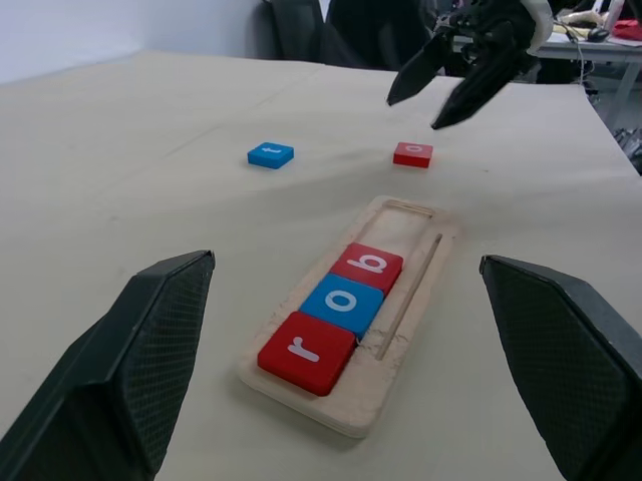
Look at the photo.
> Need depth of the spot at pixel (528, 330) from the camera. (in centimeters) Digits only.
7.9
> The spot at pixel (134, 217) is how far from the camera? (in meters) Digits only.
0.275
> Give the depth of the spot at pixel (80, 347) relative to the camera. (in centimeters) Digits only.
6.3
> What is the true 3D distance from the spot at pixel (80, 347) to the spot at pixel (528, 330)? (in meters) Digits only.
0.082
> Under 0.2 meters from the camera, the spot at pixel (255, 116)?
No
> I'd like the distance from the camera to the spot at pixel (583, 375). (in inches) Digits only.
2.5
